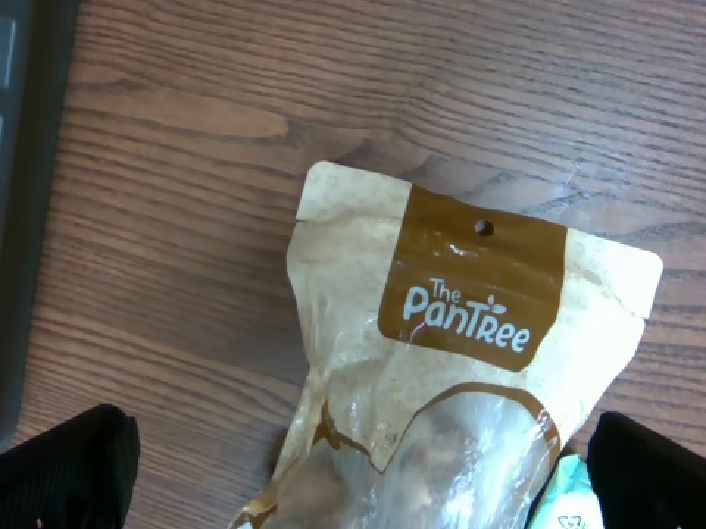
> Determine whether the brown PanTree pouch near [475, 306] is within 240 mm of the end-effector fingertips. (Y/N)
Y
